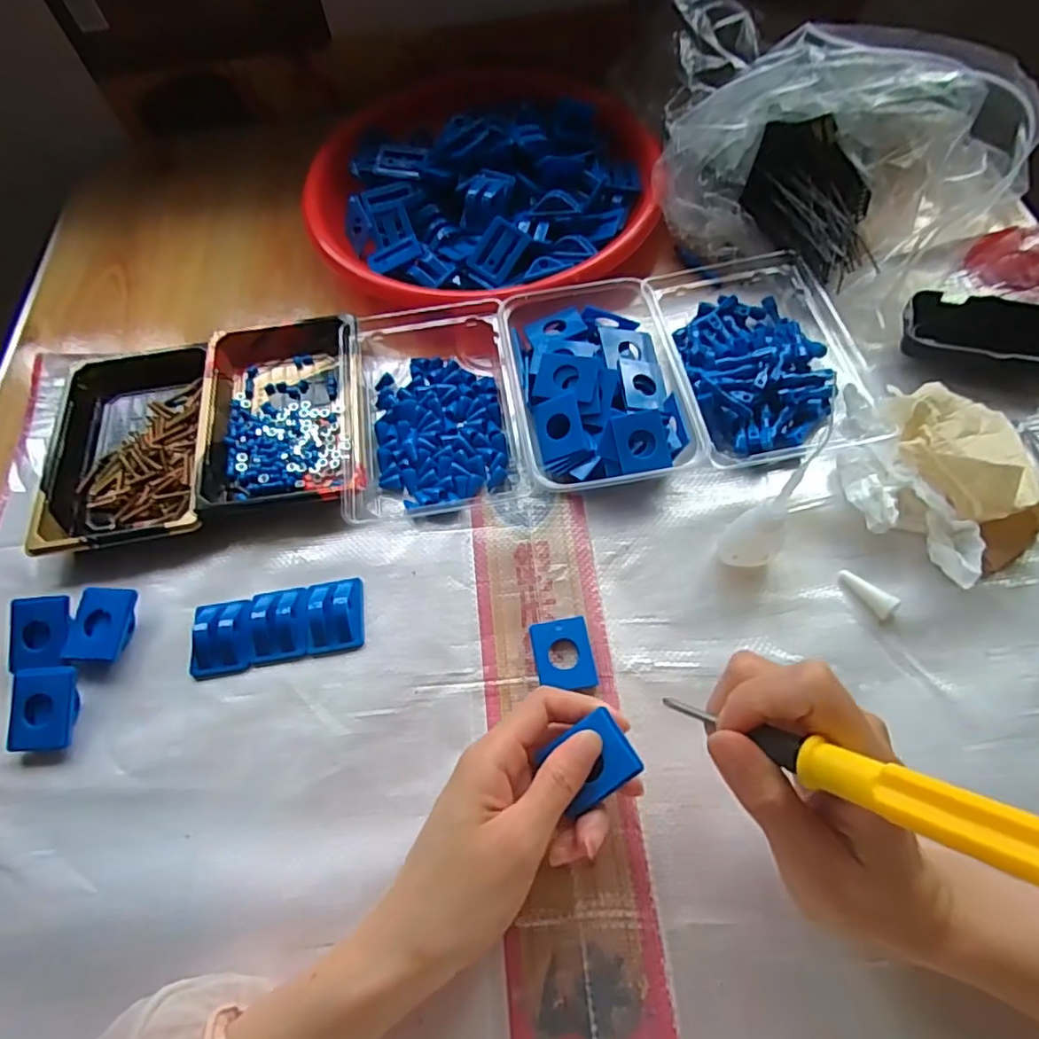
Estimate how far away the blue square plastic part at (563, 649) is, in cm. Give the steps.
Endpoints: (561, 619), (575, 692)
Real span ≈ 4.3 cm
Span in the image = √((575 − 561)² + (692 − 619)²) = 74 px
Focal length ≈ 620 px
Distance from the camera = focal length × real span / span in the image = 620 × 4.3 / 74 = 36.0 cm
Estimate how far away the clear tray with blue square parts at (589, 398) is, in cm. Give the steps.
Endpoints: (585, 286), (619, 483)
Real span ≈ 13.6 cm
Span in the image = √((619 − 585)² + (483 − 286)²) = 200 px
Distance from the camera = focal length × real span / span in the image = 620 × 13.6 / 200 = 42.2 cm
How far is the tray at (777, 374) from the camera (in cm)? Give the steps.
Endpoints: (734, 262), (802, 464)
Real span ≈ 14.9 cm
Span in the image = √((802 − 734)² + (464 − 262)²) = 213 px
Distance from the camera = focal length × real span / span in the image = 620 × 14.9 / 213 = 43.4 cm
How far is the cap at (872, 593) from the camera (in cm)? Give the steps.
Endpoints: (837, 577), (896, 610)
Real span ≈ 3.9 cm
Span in the image = √((896 − 837)² + (610 − 577)²) = 68 px
Distance from the camera = focal length × real span / span in the image = 620 × 3.9 / 68 = 35.6 cm
